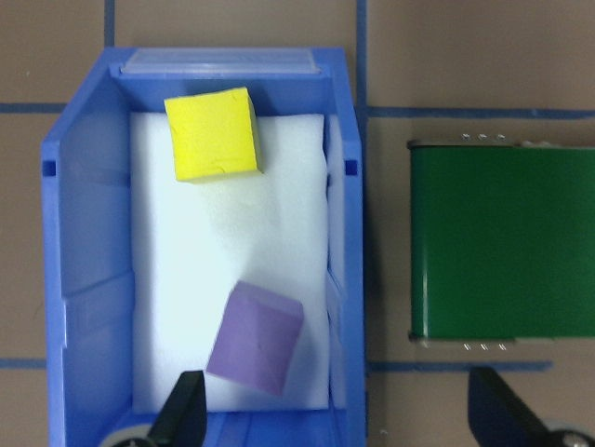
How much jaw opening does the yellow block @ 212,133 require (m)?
approximately 0.063 m

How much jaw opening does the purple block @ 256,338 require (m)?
approximately 0.059 m

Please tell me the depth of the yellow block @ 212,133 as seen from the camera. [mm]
approximately 319 mm

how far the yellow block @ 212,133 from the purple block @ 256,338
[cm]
approximately 15.7 cm

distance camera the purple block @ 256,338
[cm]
approximately 32.8 cm

